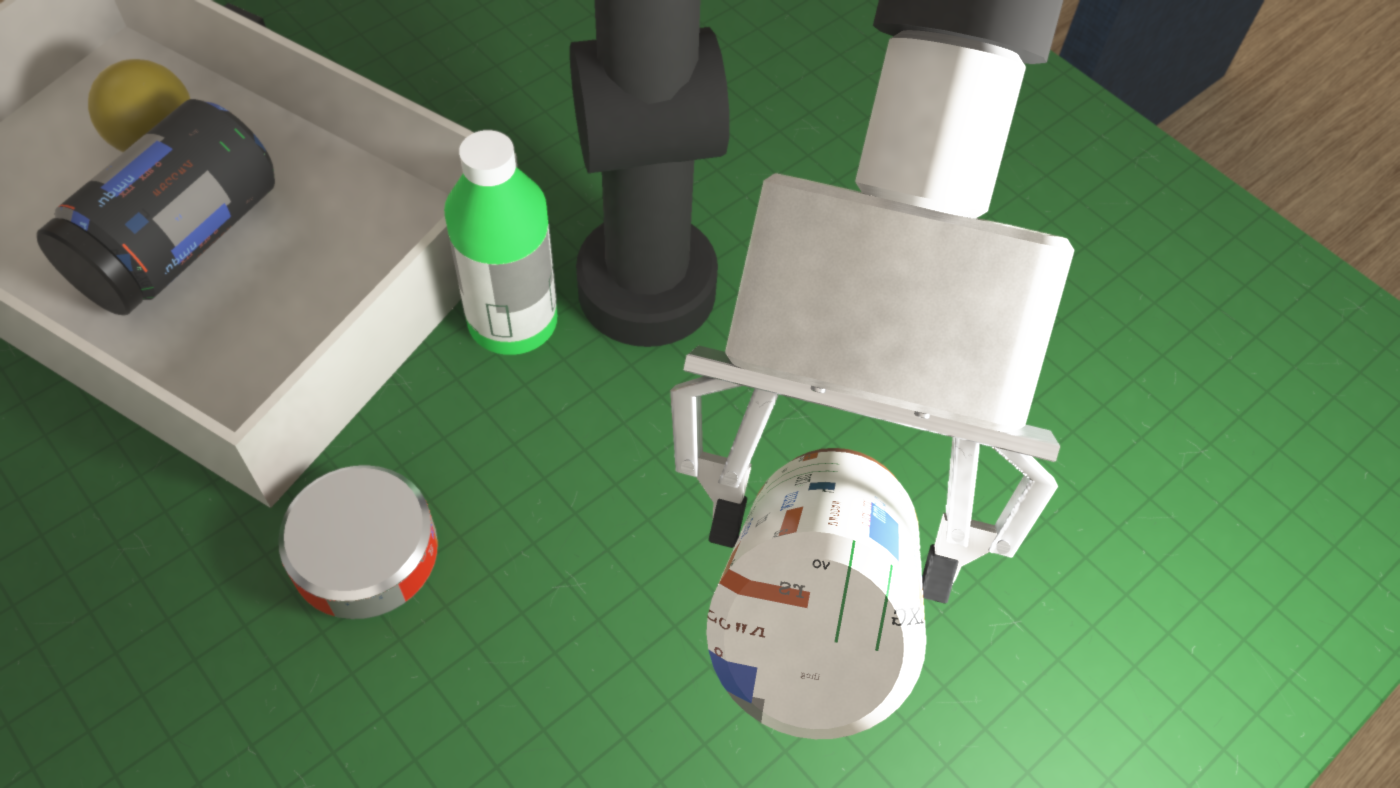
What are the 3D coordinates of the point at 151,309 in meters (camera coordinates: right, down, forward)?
(-0.361, -0.056, 0.801)

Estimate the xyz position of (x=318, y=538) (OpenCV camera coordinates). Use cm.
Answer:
(-21.4, 8.1, 68.4)

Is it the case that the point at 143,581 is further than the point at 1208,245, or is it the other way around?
the point at 1208,245

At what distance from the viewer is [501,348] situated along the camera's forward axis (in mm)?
791

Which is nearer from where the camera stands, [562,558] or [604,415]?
[562,558]

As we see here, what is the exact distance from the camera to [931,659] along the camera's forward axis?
69.7 centimetres

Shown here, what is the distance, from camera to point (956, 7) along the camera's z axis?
0.352 metres

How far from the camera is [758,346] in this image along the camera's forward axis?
389 mm

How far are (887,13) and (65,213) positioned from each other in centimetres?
58.8

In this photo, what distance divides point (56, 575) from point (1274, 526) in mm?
729

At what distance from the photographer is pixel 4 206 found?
33.16 inches

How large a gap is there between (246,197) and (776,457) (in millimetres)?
391

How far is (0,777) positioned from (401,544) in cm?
23.7

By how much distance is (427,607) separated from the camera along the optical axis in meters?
0.701

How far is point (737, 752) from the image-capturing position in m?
0.664

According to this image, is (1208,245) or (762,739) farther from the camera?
(1208,245)

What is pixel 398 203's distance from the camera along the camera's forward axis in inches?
33.77
